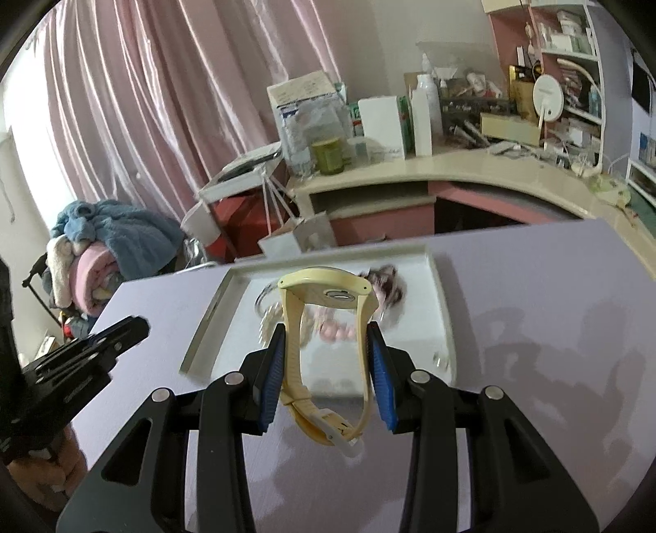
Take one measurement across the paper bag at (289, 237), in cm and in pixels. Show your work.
Real size: about 20.2 cm
Endpoints: (259, 245), (331, 228)
Size in the image = sqrt((331 - 259)^2 + (245 - 228)^2) = 74 px
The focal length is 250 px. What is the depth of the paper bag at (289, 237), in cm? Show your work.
Depth = focal length * real size / size in the image = 250 * 20.2 / 74 = 68.2 cm
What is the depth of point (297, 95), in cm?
63.7
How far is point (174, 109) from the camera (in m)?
0.71
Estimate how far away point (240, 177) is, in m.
0.59
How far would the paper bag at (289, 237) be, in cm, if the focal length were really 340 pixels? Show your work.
Depth = focal length * real size / size in the image = 340 * 20.2 / 74 = 92.8 cm
